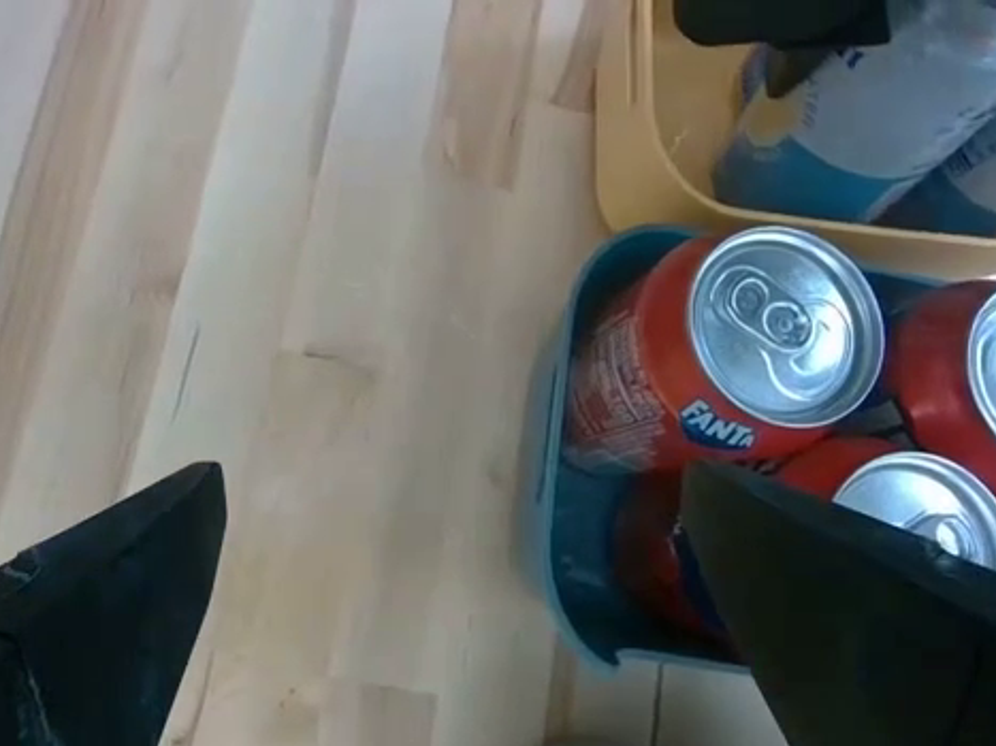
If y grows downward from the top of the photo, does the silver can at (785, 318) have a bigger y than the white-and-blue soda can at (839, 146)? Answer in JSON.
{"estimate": "yes"}
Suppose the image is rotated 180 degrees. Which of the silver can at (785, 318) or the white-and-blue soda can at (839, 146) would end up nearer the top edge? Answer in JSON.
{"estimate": "the silver can"}
